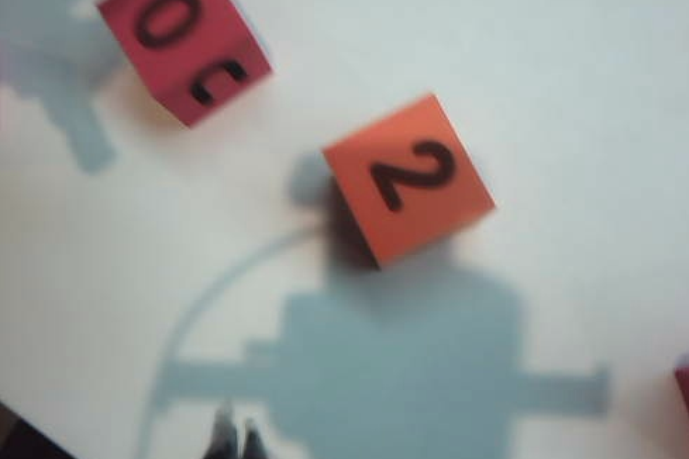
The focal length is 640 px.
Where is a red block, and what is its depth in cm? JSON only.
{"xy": [186, 40], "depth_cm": 27.2}
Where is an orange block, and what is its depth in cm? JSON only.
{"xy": [412, 187], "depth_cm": 25.0}
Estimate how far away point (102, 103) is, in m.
0.329
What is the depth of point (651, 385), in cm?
27.3
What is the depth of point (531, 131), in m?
0.296
